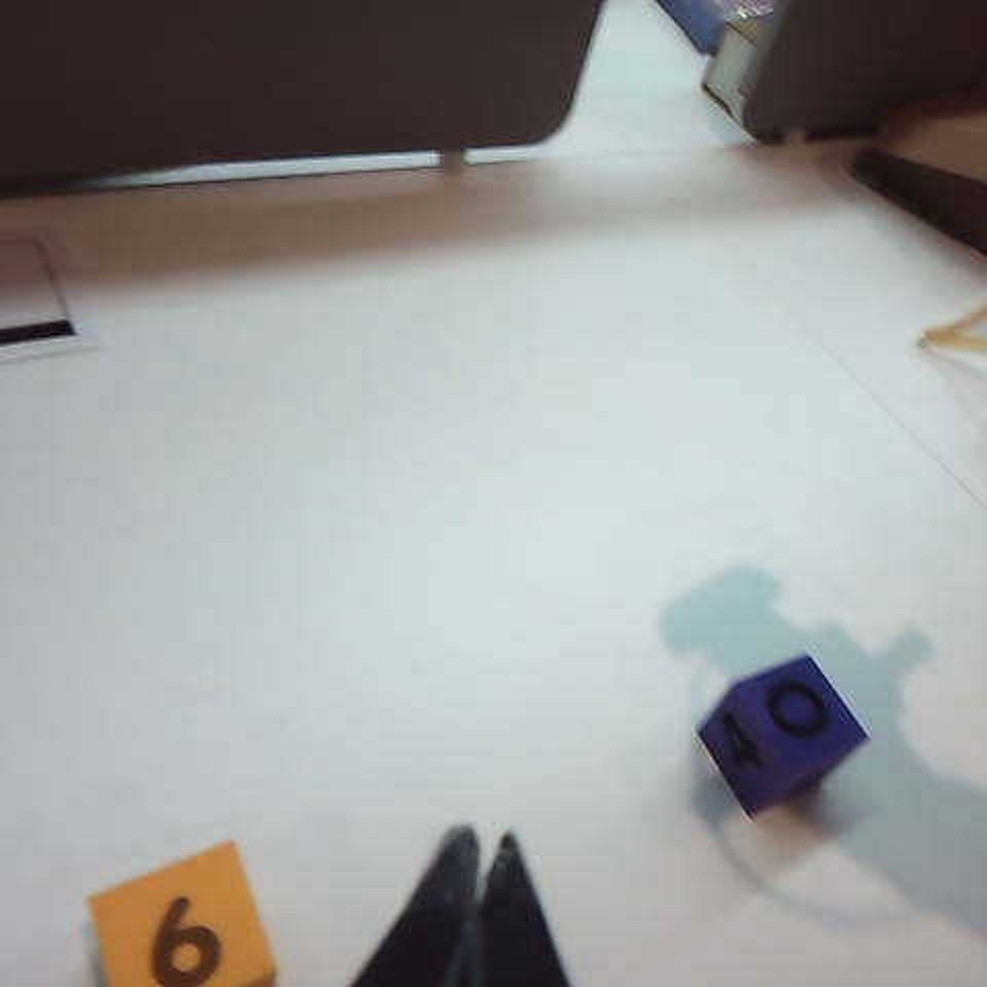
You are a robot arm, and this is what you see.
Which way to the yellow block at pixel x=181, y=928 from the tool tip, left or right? left
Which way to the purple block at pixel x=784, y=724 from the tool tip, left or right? right
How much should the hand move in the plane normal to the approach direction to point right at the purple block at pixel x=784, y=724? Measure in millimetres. right by 106 millimetres; down by 232 millimetres
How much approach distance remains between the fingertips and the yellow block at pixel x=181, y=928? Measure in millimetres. 144 millimetres
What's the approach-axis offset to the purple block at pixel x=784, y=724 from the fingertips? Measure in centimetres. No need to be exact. 27 centimetres
